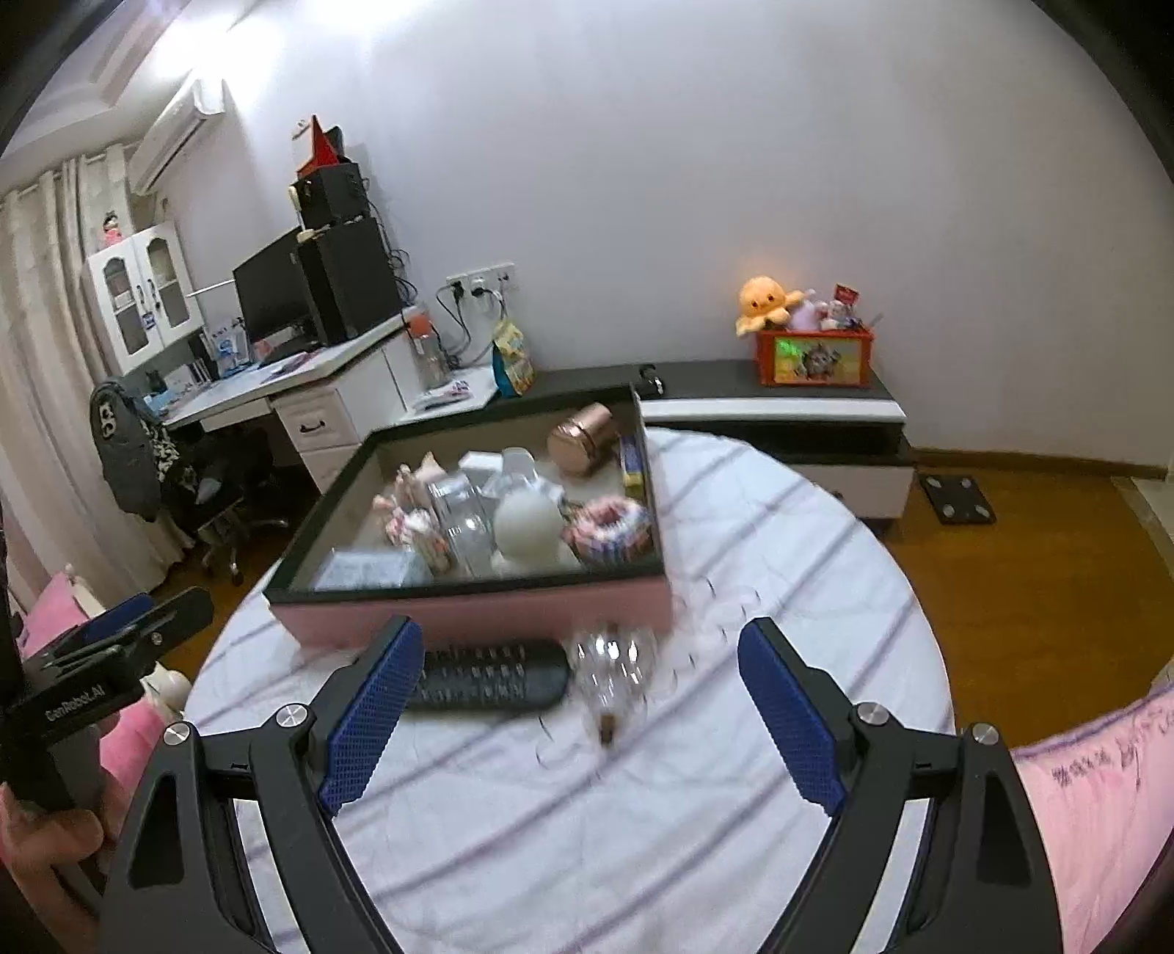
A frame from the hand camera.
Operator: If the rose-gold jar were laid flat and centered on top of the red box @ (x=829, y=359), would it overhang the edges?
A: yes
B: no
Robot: B
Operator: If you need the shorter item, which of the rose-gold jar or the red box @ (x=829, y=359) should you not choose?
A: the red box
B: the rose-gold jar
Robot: A
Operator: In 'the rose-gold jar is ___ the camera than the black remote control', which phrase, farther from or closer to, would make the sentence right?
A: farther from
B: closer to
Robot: A
